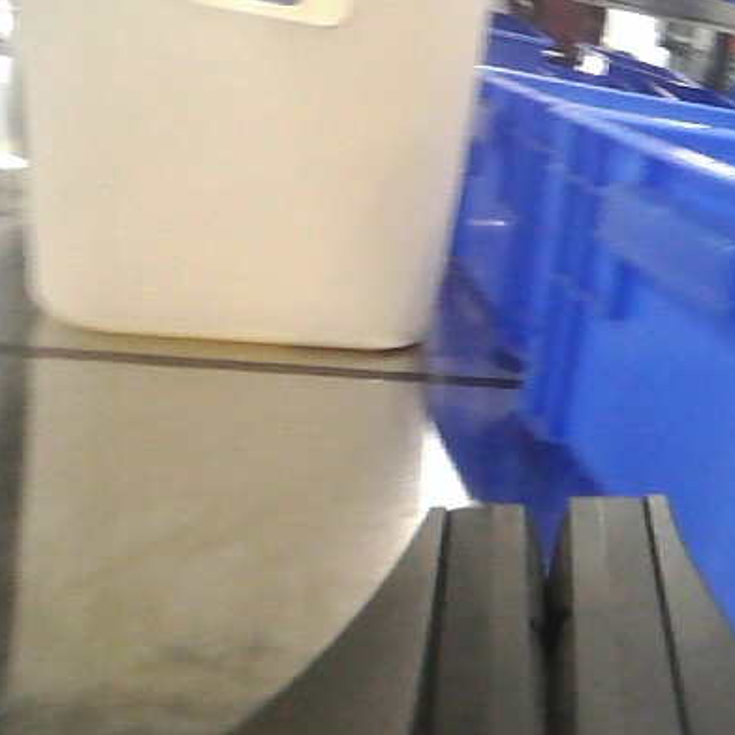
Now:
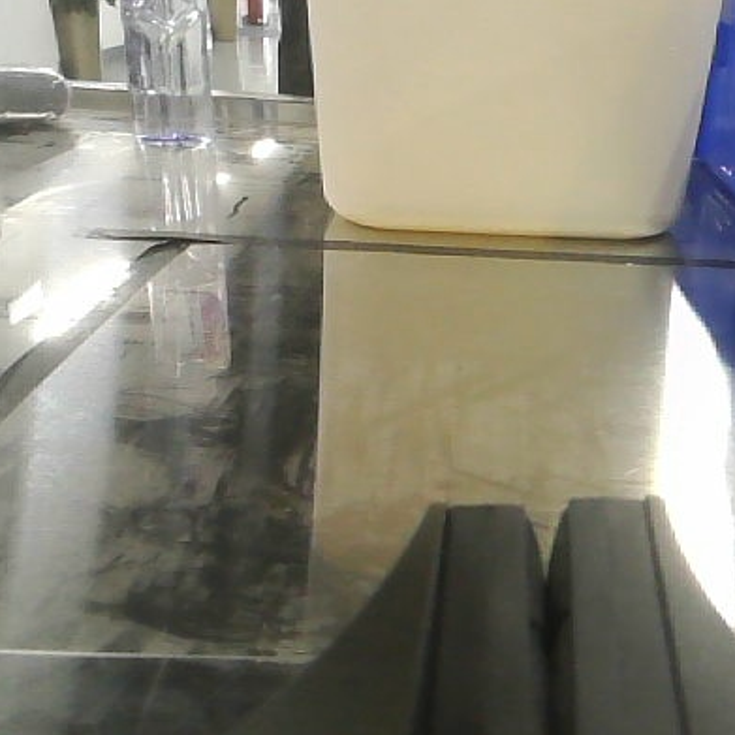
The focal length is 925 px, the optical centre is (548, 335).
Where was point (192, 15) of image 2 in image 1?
out of view
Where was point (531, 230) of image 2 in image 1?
[273, 338]
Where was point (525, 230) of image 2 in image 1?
[267, 338]
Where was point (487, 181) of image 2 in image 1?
[227, 288]
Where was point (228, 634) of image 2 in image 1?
out of view
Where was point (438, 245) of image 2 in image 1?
[169, 354]
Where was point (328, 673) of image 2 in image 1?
on the gripper
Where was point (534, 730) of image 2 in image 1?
on the gripper
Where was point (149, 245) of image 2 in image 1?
out of view
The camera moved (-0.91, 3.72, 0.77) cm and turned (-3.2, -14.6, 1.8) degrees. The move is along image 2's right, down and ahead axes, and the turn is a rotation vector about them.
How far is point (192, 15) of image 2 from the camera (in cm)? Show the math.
Same point in image 1: out of view, so can't triangulate
Depth ≈ 69.6 cm
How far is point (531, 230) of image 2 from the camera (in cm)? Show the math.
Same point in image 1: (273, 338)
Lens distortion: small
Without the rotation = (273, 338) rotated by (3.2, 14.6, -1.8) degrees = (516, 292)
Disparity in y = 292 − 230 = 62 px
Pixels from centre = 292 − 335 = -43 px
Depth = (focal length × move down − pixels from centre × move ahead) / disparity = (925 × 3.72 − (-43) × 0.77) / 62 = (3441 − (-33.11)) / 62 = 3474.11 / 62 = 56.0 cm
